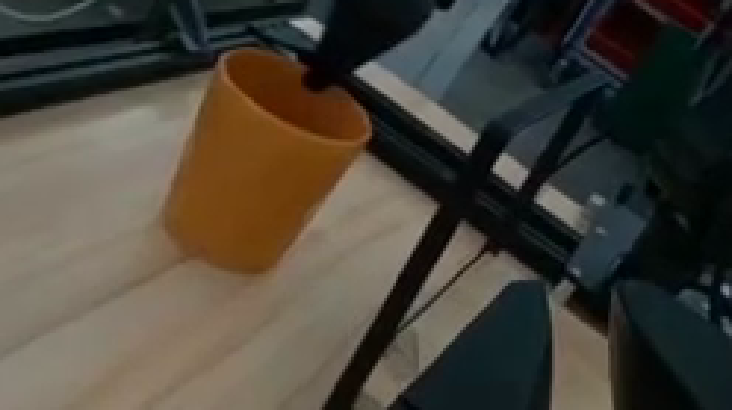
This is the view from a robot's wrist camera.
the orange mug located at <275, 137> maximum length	110 mm.
